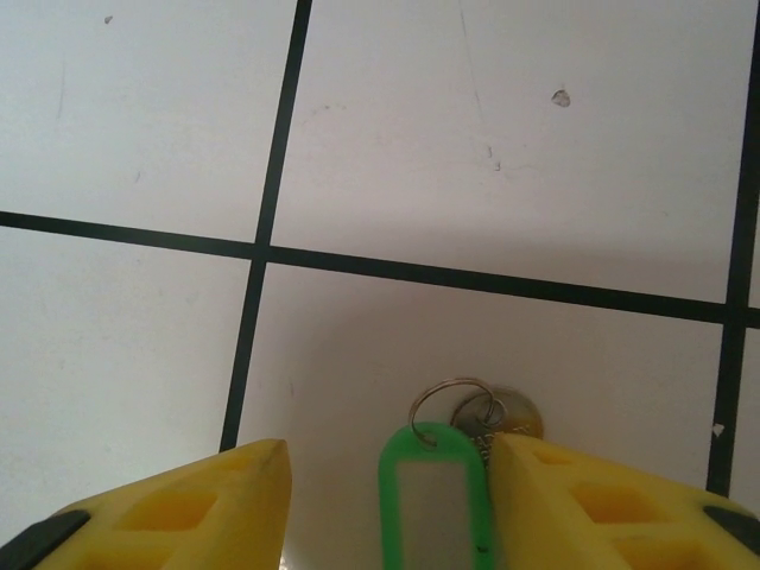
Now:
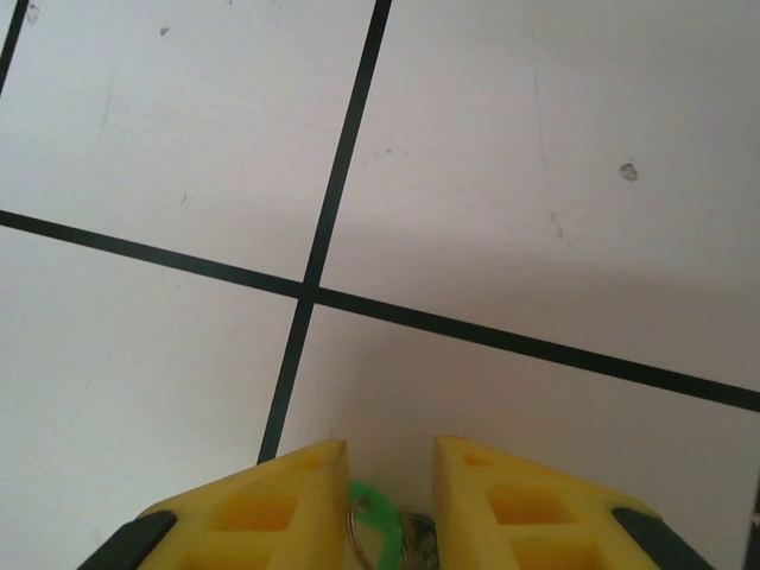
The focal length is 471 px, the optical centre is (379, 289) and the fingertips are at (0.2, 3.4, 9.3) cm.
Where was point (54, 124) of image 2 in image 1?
[12, 119]
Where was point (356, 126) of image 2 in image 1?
[294, 88]
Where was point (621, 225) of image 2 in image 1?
[558, 151]
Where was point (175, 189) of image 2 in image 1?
[129, 168]
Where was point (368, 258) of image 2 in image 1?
[315, 212]
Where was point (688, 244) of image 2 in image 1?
[625, 162]
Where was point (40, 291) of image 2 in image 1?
[11, 280]
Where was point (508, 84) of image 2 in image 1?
[436, 29]
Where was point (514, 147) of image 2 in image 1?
[447, 89]
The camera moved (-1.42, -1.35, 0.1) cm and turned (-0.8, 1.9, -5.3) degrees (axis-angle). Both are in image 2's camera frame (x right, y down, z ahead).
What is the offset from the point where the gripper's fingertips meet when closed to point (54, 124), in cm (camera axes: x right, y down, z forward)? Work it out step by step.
Match in image 1: (12, 119)
Lens distortion: small
Without the rotation = (12, 119) rotated by (0.8, -1.9, 5.3) degrees = (2, 72)
Parallax in x = 2 − 54 = -52 px
Pixels from centre = 2 − 379 = -377 px
Depth = (focal length × move right − pixels from centre × move ahead) ÷ parallax = (471 × (-1.42) − (-377) × 0.1) ÷ (-52) = (-668.82 − (-37.7)) ÷ (-52) = -631.12 ÷ (-52) = 12.1 cm
Right of the camera ≈ -8.5 cm
Down from the camera ≈ -4.3 cm
From the fingertips = (right, down, depth) − fingertips = (-8.5, -4.3, 12.1) − (0.2, 3.4, 9.3) = (-8.7, -7.7, 2.8) cm
Between the fingers? no
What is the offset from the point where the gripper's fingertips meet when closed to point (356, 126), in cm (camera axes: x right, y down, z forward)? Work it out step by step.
Match in image 1: (294, 88)
Lens distortion: small
Without the rotation = (294, 88) rotated by (0.8, -1.9, 5.3) degrees = (297, 71)
Parallax in x = 297 − 356 = -59 px
Pixels from centre = 297 − 379 = -82 px
Depth = (focal length × move right − pixels from centre × move ahead) ÷ parallax = (471 × (-1.42) − (-82) × 0.1) ÷ (-59) = (-668.82 − (-8.2)) ÷ (-59) = -660.62 ÷ (-59) = 11.2 cm
Right of the camera = (x − centre x) × depth ÷ focal length = (356 − 379) × 11.2 ÷ 471 = -0.5 cm
Down from the camera = (y − centre y) × depth ÷ focal length = (126 − 289) × 11.2 ÷ 471 = -3.9 cm
From the fingertips = (right, down, depth) − fingertips = (-0.5, -3.9, 11.2) − (0.2, 3.4, 9.3) = (-0.7, -7.3, 1.9) cm
Between the fingers? no
